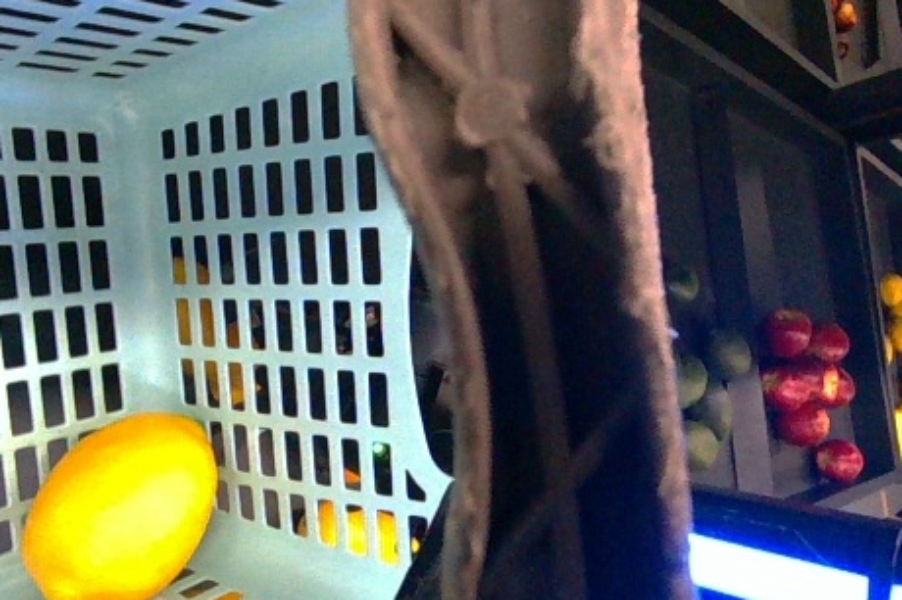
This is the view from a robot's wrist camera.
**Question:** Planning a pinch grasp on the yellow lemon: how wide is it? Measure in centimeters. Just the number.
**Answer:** 8.5

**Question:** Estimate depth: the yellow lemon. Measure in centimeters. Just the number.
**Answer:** 29.7

